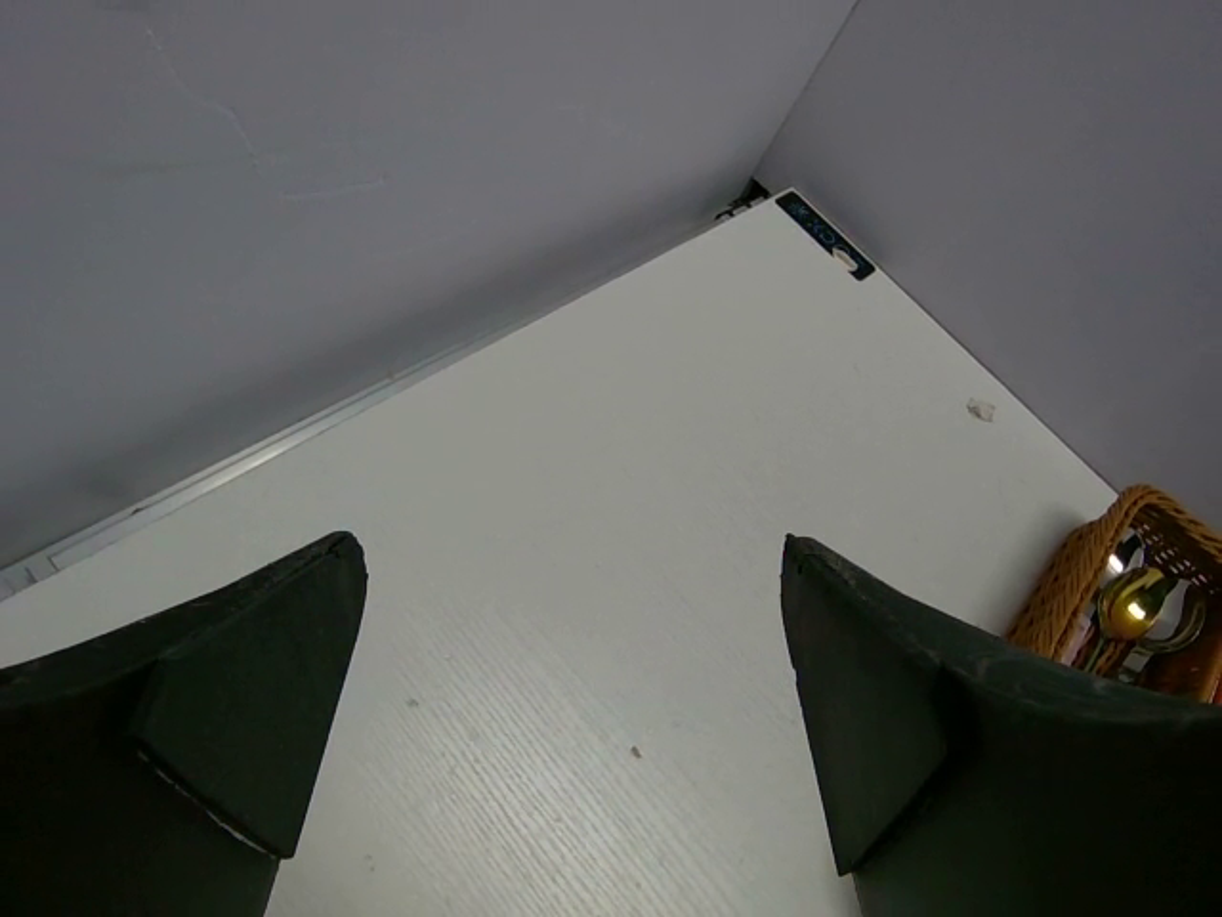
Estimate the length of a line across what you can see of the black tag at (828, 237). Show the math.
Actual size ≈ 11.0 cm
Edges: (783, 195), (867, 274)
Size in pixels = sqrt((867 - 783)^2 + (274 - 195)^2) = 115 px
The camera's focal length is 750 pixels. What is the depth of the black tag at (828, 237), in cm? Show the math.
Depth = focal length * actual size / size in pixels = 750 * 11.0 / 115 = 71.7 cm
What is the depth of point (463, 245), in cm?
45.9
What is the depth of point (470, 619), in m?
0.407
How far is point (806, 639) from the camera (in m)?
0.130
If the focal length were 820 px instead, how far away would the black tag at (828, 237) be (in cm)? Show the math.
Depth = focal length * actual size / size in pixels = 820 * 11.0 / 115 = 78.4 cm
